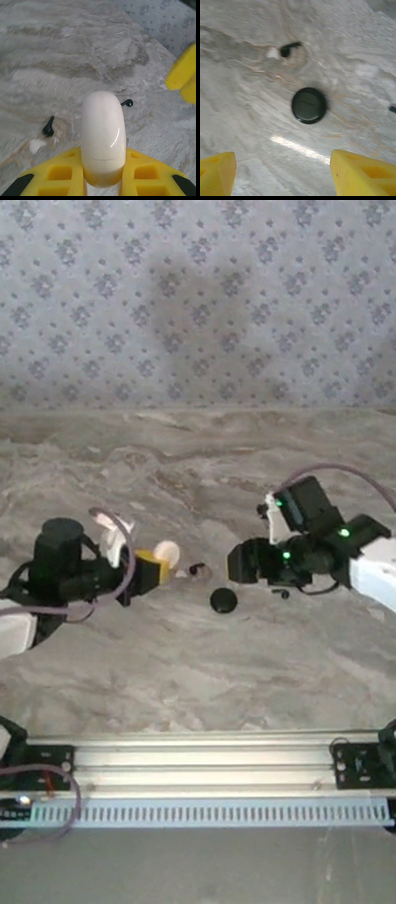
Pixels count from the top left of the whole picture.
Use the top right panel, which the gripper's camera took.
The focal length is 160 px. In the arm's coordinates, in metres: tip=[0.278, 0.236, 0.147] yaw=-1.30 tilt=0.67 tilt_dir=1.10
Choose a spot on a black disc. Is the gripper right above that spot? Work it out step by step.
Black disc: pixel (309, 105)
Where the gripper would land: (333, 123)
Gap right in the picture ≈ -0.027 m
Gap up in the picture ≈ 0.024 m
Picture right, in the arm's axes = (cos(yaw), sin(yaw)) = (cos(-1.30), sin(-1.30)) = (0.267, -0.964)
Picture up, in the arm's axes = (-sin(yaw), cos(yaw)) = (0.964, 0.267)
Move = gap right * picture right + gap up * picture up = -0.027 * (0.267, -0.964) + 0.024 * (0.964, 0.267) = (0.016, 0.032) m
Goal = tip + move = (0.278, 0.236) + (0.016, 0.032) = (0.294, 0.268) m
Length of the move = sqrt(0.016^2 + 0.032^2) = 0.036 m
Lined up (within 0.02 m)? 0.036 >= 0.02, so no
